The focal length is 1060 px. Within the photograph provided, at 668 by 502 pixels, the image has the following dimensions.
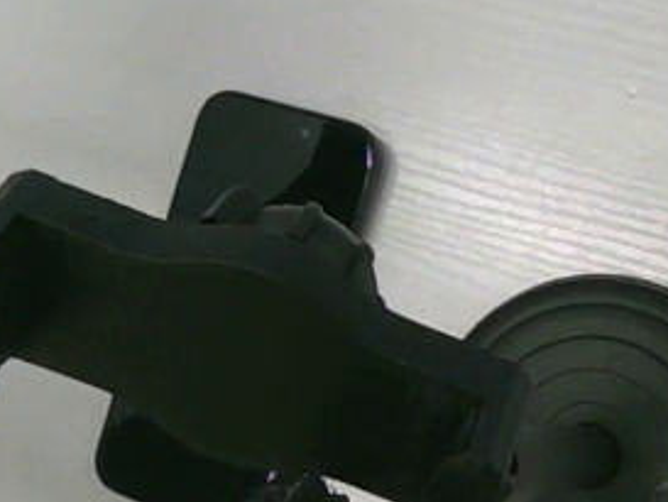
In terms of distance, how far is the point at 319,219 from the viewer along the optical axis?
161mm

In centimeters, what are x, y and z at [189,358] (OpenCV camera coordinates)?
(-1.9, 1.5, 14.6)

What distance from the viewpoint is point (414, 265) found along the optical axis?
0.356 m

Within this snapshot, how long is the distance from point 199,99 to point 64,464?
141 millimetres

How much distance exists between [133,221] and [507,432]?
0.057 meters

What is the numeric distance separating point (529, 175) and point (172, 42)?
0.476 feet

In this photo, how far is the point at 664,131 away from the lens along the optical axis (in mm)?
330

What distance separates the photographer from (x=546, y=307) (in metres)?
0.325

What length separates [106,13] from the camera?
1.384 feet

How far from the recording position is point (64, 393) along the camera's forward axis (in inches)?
15.88

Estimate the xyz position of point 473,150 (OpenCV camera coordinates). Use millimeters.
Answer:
(48, -33, 355)

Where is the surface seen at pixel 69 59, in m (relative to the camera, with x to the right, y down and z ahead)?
(-0.096, -0.070, 0.425)

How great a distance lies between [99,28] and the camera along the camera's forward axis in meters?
0.422

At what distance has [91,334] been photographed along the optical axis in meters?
0.149

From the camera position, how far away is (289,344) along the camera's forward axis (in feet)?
0.463

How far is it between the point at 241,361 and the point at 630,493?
19.6 cm
